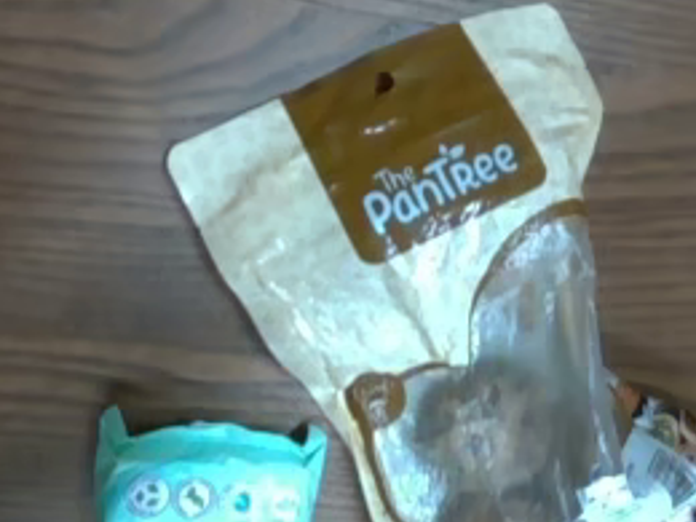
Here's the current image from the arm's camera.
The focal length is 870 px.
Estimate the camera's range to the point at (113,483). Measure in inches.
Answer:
Around 11 in.
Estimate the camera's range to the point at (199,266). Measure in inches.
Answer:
Around 12 in.
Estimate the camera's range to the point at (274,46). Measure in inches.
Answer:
Around 12 in.
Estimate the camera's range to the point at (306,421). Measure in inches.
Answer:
Around 13 in.
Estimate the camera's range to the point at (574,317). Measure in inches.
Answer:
Around 12 in.
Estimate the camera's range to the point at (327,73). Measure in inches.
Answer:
Around 12 in.
